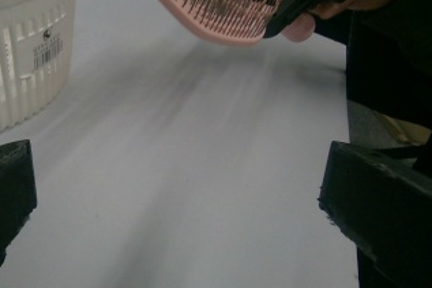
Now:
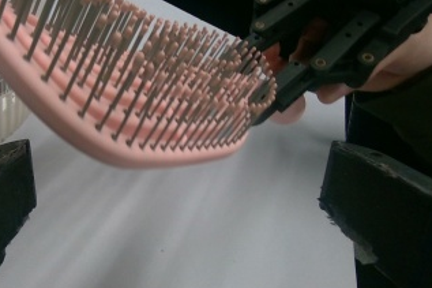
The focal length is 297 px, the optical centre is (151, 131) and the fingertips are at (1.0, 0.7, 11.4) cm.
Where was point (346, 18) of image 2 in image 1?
out of view
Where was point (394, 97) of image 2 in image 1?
[388, 10]
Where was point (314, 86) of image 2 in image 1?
[310, 5]
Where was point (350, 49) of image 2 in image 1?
out of view
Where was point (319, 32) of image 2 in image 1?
out of view
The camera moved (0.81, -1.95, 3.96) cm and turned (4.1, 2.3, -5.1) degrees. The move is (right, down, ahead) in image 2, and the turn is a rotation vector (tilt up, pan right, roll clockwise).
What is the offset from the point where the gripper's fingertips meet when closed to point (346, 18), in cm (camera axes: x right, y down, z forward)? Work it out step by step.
In image 1: out of view, so can't triangulate
Estimated depth ≈ 17.0 cm
Right of the camera = (x - centre x) · depth / focal length = (346 - 151) · 17.0 / 297 = 11.2 cm
Down from the camera = (y - centre y) · depth / focal length = (18 - 131) · 17.0 / 297 = -6.5 cm
From the fingertips = (right, down, depth) - fingertips = (11.2, -6.5, 17.0) - (1.0, 0.7, 11.4) = (10.2, -7.2, 5.6) cm
Would the fingertips close on that exact spot? no
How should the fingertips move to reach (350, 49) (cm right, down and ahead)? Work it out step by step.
In image 1: out of view, so can't triangulate
Estimated depth ≈ 15.4 cm
Right of the camera ≈ 10.5 cm
Down from the camera ≈ -4.3 cm
From the fingertips = (right, down, depth) - fingertips = (10.5, -4.3, 15.4) - (1.0, 0.7, 11.4) = (9.5, -5.0, 4.0) cm
Would the fingertips close on that exact spot? no
